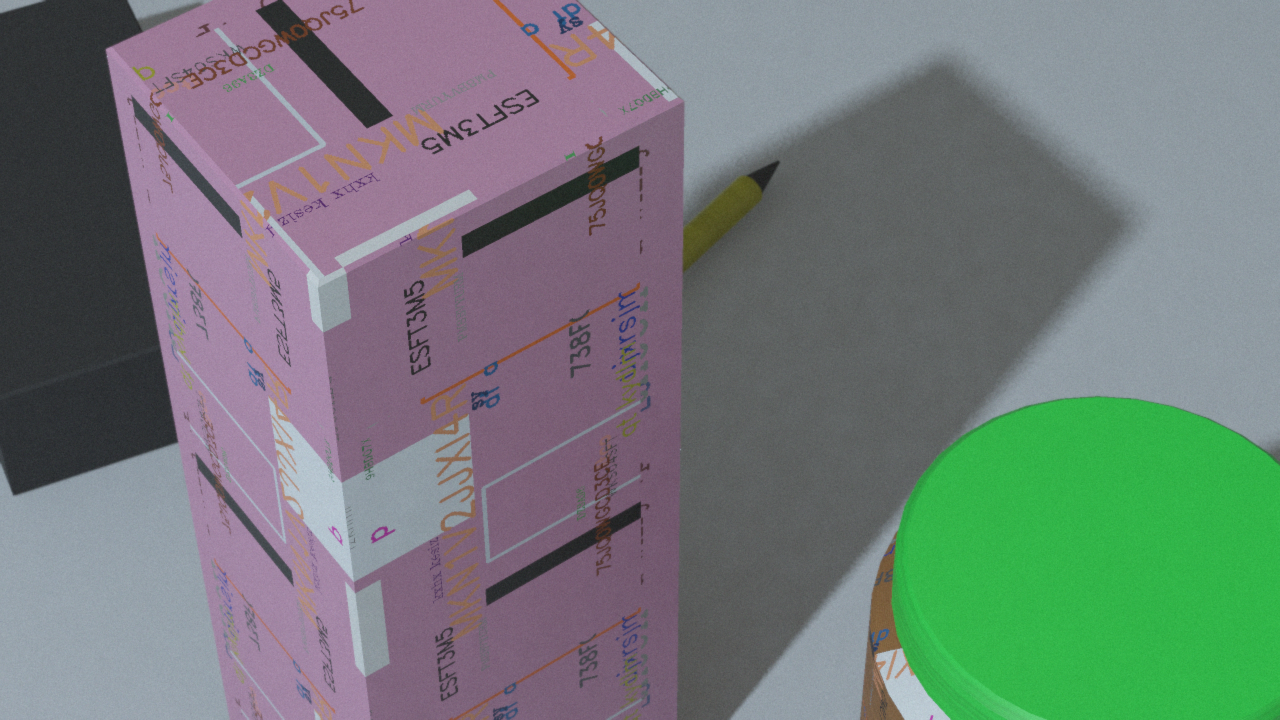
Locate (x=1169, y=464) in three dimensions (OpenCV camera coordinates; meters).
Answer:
(0.096, 0.019, 0.543)

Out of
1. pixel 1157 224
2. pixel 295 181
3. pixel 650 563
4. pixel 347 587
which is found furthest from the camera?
pixel 1157 224

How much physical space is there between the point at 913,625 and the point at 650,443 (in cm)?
8.0

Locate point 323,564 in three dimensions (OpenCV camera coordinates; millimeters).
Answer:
(-59, 38, 559)

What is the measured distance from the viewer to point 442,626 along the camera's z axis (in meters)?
0.576

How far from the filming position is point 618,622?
0.616 m

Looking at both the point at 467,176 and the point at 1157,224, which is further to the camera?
the point at 1157,224

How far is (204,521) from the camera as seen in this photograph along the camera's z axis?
618 millimetres

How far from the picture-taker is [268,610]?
0.608m

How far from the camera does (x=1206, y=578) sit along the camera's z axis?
526mm

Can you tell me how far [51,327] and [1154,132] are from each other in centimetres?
30.2

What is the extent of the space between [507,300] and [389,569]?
62 millimetres

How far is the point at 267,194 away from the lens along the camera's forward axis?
50.1 centimetres

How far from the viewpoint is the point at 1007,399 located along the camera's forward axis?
29.61 inches

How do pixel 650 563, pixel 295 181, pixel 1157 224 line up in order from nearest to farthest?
1. pixel 295 181
2. pixel 650 563
3. pixel 1157 224

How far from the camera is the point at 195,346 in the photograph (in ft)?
1.852

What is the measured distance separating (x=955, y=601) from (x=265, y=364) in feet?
0.422

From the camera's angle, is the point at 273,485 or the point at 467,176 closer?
the point at 467,176

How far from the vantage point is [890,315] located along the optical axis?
0.771 m

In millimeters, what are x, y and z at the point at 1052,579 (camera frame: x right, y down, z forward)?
(72, 38, 526)

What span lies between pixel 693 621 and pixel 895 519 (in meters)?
0.058

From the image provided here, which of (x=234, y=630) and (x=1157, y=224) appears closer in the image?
(x=234, y=630)

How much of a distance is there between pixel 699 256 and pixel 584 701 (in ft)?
0.600
